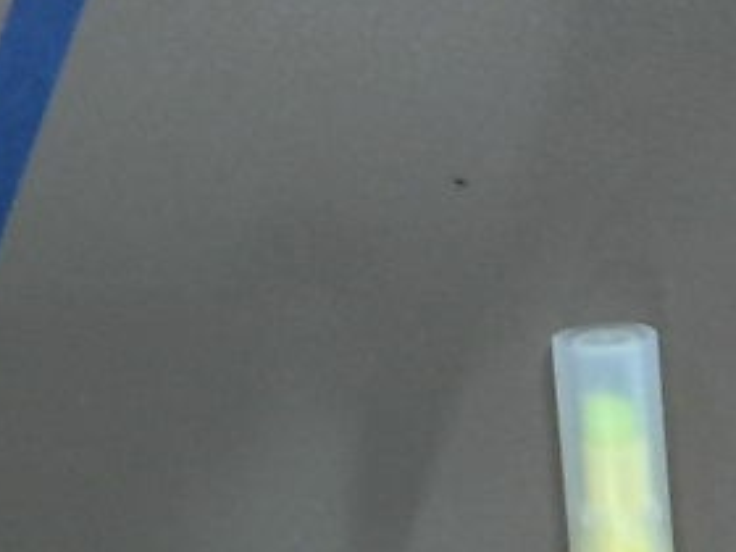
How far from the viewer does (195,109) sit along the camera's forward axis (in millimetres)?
182

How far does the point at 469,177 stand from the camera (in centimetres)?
18.0

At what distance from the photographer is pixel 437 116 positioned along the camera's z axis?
179 millimetres

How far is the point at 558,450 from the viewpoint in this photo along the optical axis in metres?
0.19

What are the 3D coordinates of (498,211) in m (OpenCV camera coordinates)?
(0.019, -0.010, 0.181)

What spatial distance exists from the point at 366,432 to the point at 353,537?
0.02 metres

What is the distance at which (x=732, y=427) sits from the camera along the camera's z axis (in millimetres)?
183

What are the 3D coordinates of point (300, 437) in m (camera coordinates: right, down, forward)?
(-0.010, 0.024, 0.189)

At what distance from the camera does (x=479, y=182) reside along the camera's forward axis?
0.18 metres

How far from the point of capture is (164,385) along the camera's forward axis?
19.0 centimetres

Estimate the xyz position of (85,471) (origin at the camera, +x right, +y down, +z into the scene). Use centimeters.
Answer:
(-4.2, 2.9, 19.3)

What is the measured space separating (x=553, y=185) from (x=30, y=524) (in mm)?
95

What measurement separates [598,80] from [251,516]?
85 millimetres

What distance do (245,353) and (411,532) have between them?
0.123ft

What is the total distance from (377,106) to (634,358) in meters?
0.05

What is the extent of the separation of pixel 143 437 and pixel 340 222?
0.146 feet

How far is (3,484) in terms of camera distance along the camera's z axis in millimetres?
195

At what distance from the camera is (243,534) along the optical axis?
0.633 feet
